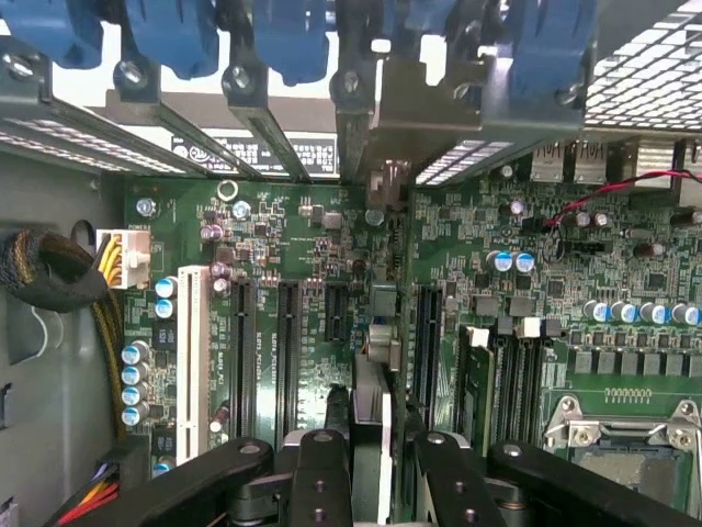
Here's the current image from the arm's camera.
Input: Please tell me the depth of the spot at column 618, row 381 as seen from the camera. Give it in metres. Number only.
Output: 0.196
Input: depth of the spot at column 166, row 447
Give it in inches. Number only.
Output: 7.6
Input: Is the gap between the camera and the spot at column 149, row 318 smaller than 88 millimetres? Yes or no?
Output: No
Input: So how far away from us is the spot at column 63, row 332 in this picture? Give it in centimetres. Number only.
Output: 14.9
